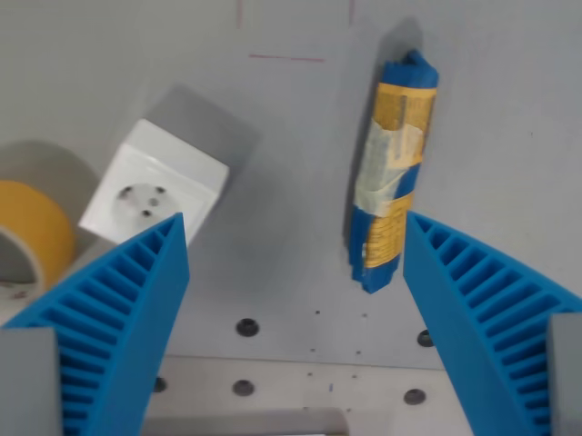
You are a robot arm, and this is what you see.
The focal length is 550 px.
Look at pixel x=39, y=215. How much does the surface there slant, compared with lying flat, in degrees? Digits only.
88
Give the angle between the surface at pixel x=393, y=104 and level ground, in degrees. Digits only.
50
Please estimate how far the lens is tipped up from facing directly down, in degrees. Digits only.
26
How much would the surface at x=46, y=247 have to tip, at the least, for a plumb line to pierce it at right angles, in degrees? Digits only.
89
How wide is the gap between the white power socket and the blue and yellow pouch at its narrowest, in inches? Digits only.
3.2
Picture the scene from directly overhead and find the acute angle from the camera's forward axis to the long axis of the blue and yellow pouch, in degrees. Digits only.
5
